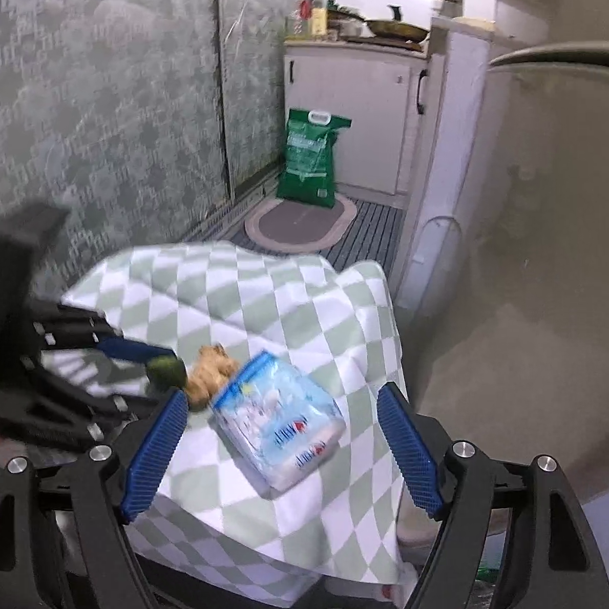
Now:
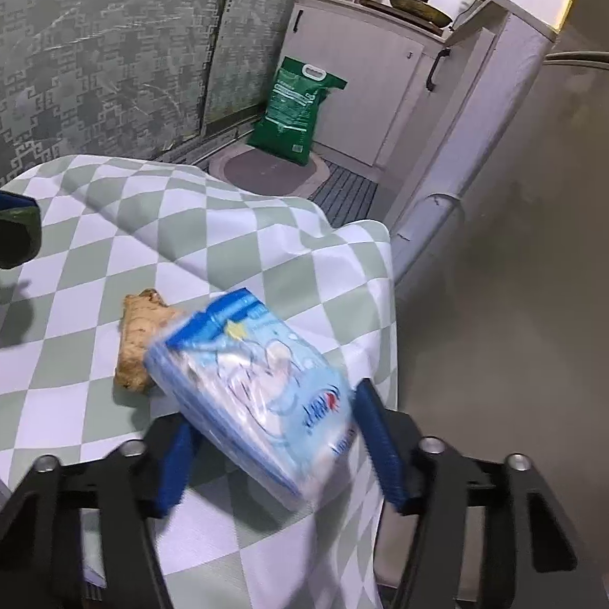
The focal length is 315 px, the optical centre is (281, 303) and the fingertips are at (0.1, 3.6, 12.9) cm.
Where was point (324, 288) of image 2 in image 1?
[324, 322]
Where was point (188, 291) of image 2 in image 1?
[234, 338]
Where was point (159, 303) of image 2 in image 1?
[218, 351]
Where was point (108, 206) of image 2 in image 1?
[168, 288]
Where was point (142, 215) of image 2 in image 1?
[194, 292]
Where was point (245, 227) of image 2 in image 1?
[266, 289]
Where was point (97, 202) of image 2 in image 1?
[160, 286]
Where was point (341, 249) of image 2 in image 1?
[335, 292]
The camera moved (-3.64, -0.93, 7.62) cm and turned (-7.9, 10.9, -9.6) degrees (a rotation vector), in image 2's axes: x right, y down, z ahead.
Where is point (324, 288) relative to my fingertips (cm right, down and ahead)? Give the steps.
Same point in image 1: (324, 322)
Lens distortion: small
Corrected for the turn = (324, 322) rotated by (7.9, -10.9, 9.6) degrees = (264, 280)
Disparity in x = 264 - 324 = -60 px
Pixels from centre = 264 - 281 = -17 px
Depth = (focal length * move right - pixels from centre * move ahead) / disparity = (315 * (-3.64) - (-17) * 7.62) / (-60) = (-1146.6 - (-129.54)) / (-60) = -1017.06 / (-60) = 17.0 cm
Right of the camera = (x - centre x) * depth / focal length = (324 - 281) * 17.0 / 315 = 2.3 cm
Down from the camera = (y - centre y) * depth / focal length = (288 - 303) * 17.0 / 315 = -0.8 cm
From the fingertips = (right, down, depth) - fingertips = (2.3, -0.8, 17.0) - (0.1, 3.6, 12.9) = (2.2, -4.4, 4.1) cm
Is that point where the fingertips would close? no
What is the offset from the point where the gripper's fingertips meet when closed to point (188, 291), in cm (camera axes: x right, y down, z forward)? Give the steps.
Same point in image 1: (234, 338)
Lens distortion: small
Corrected for the turn = (234, 338) rotated by (7.9, -10.9, 9.6) degrees = (169, 281)
Disparity in x = 169 - 188 = -19 px
Pixels from centre = 169 - 281 = -112 px
Depth = (focal length * move right - pixels from centre * move ahead) / disparity = (315 * (-3.64) - (-112) * 7.62) / (-19) = (-1146.6 - (-853.44)) / (-19) = -293.16 / (-19) = 15.4 cm
Right of the camera = (x - centre x) * depth / focal length = (188 - 281) * 15.4 / 315 = -4.5 cm
Down from the camera = (y - centre y) * depth / focal length = (291 - 303) * 15.4 / 315 = -0.6 cm
From the fingertips = (right, down, depth) - fingertips = (-4.5, -0.6, 15.4) - (0.1, 3.6, 12.9) = (-4.6, -4.2, 2.5) cm
Is that point where the fingertips would close? no
